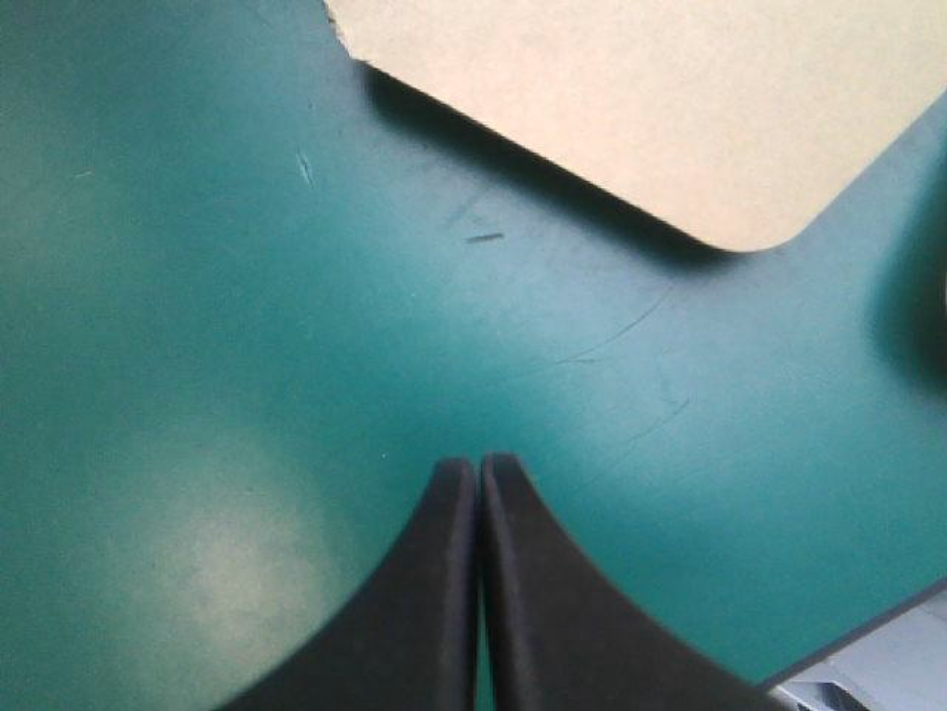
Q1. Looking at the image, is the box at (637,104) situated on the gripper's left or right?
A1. right

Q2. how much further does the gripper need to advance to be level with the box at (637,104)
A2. 91 mm

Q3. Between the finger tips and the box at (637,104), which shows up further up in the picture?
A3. the box at (637,104)

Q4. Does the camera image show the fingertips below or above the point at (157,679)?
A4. above

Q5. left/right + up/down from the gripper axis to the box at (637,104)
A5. right 42 mm, up 57 mm

